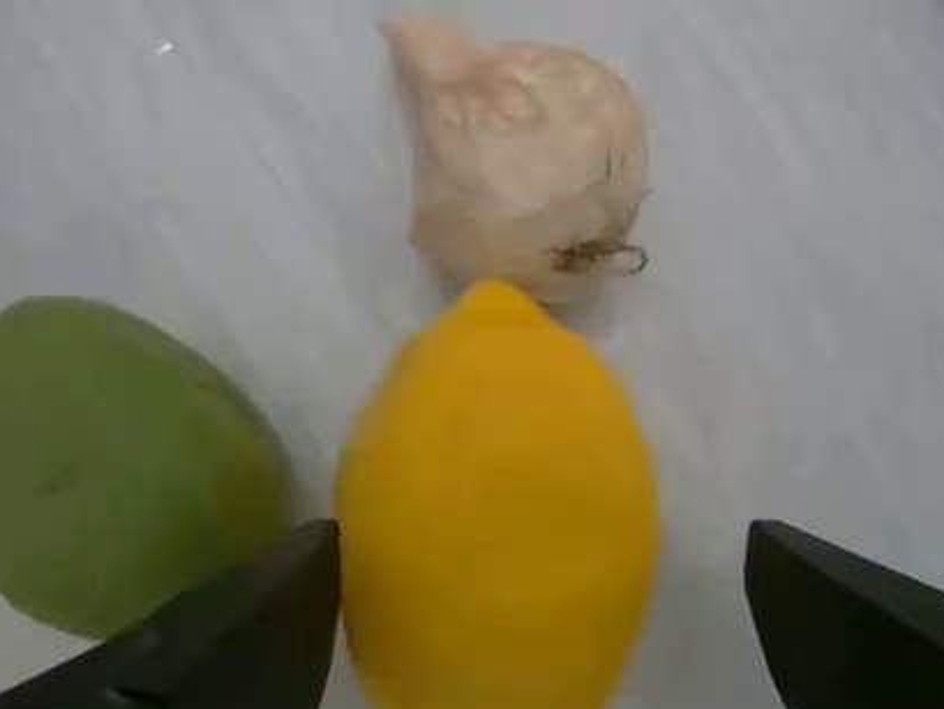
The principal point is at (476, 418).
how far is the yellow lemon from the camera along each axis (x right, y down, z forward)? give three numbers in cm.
[0.3, 1.6, 9.8]

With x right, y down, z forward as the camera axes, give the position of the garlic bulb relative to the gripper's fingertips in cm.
[-0.5, -5.8, 0.0]

